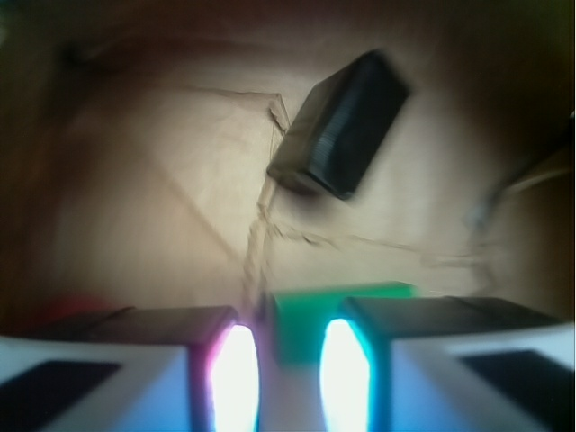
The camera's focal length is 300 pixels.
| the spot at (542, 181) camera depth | 14.5 cm |
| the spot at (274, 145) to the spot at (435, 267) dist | 9.6 cm |
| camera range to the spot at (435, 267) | 13.9 cm |
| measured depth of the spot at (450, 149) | 14.1 cm |
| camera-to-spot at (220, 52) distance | 13.2 cm |
